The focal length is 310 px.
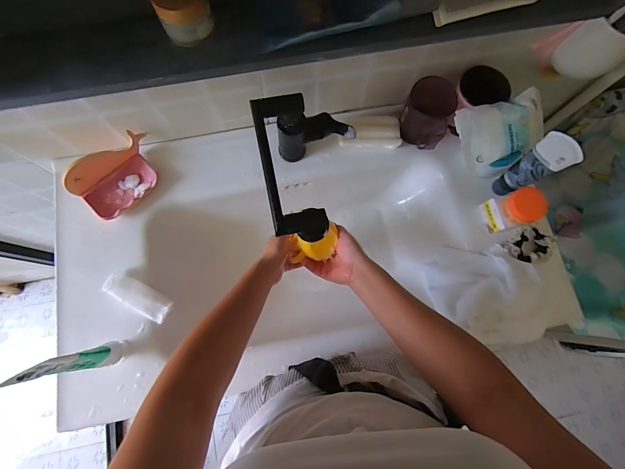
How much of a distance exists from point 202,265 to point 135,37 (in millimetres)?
394

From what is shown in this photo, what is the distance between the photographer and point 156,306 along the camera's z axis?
1.753ft

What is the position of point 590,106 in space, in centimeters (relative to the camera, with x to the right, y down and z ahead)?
(64.7, -29.9, 72.1)

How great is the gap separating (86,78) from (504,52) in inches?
25.74

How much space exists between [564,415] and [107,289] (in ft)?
5.69

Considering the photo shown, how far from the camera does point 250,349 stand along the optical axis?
1.749 feet

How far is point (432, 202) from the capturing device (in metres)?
0.64

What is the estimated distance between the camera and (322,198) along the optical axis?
2.217ft

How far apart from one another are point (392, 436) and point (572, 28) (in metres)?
0.68

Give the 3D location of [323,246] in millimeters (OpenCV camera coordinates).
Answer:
(19, 20, 531)

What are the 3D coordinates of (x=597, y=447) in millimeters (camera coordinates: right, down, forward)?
(1145, 854, 1243)

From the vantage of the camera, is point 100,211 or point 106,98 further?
point 100,211

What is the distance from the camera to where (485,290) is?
0.51 metres

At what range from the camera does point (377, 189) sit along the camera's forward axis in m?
0.68

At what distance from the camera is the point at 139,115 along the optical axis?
527 millimetres

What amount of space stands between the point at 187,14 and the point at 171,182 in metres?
0.33

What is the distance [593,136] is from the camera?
71.6cm

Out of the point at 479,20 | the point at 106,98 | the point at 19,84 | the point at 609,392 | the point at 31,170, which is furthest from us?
the point at 609,392

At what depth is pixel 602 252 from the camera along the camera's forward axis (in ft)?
2.46

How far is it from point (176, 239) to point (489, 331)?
57.8 cm

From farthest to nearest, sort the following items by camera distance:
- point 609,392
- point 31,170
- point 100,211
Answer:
1. point 609,392
2. point 31,170
3. point 100,211

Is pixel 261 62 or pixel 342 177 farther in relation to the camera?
pixel 342 177

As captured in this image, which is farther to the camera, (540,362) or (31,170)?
(540,362)
